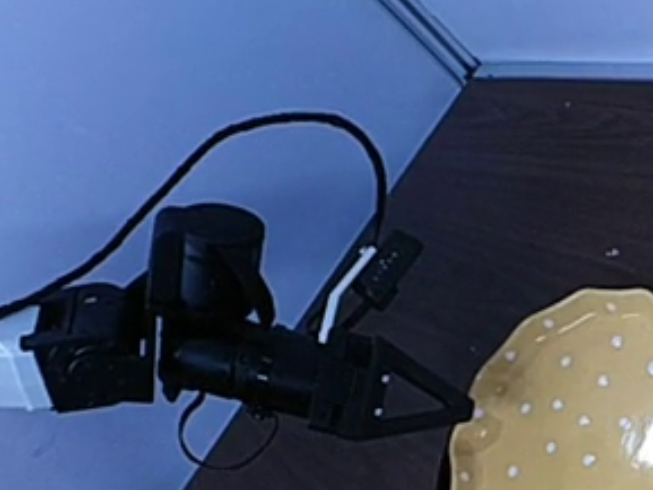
Input: Depth-wise, the spot at pixel (294, 276) or the spot at pixel (645, 80): which comes first?
Output: The spot at pixel (645, 80).
Input: Depth-wise, the spot at pixel (351, 165) or the spot at pixel (547, 165): which comes first?
Output: The spot at pixel (547, 165).
Input: Depth-wise, the spot at pixel (249, 324) or the spot at pixel (620, 35): which comes first?
Output: The spot at pixel (249, 324).
